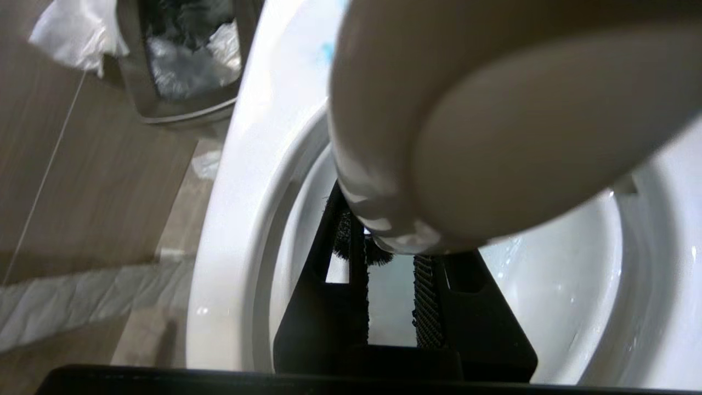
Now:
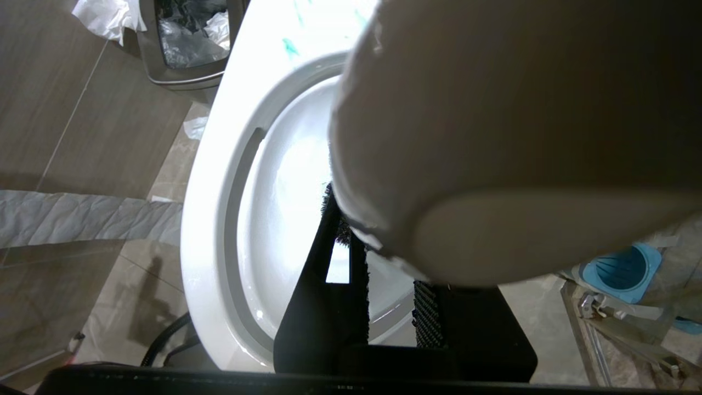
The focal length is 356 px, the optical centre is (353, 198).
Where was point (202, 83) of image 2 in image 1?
[208, 116]
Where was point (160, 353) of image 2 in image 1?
out of view
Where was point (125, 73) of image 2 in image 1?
[114, 110]
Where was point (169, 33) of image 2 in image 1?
[161, 55]
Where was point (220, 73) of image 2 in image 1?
[232, 102]
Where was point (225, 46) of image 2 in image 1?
[234, 65]
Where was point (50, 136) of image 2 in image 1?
[20, 200]
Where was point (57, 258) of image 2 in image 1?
[49, 340]
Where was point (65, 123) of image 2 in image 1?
[40, 181]
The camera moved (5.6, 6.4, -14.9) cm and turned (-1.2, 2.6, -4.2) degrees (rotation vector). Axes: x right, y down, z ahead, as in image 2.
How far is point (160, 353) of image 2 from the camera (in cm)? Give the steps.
In image 1: out of view, so can't triangulate
Estimated depth ≈ 85.6 cm
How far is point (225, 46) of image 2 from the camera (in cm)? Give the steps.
In image 1: (234, 65)
Lens distortion: small
Without the rotation = (234, 65) rotated by (1.2, -2.6, 4.2) degrees = (225, 45)
Shift in y = 45 - 46 = -1 px, too small to triangulate
Estimated depth ≈ 62.1 cm
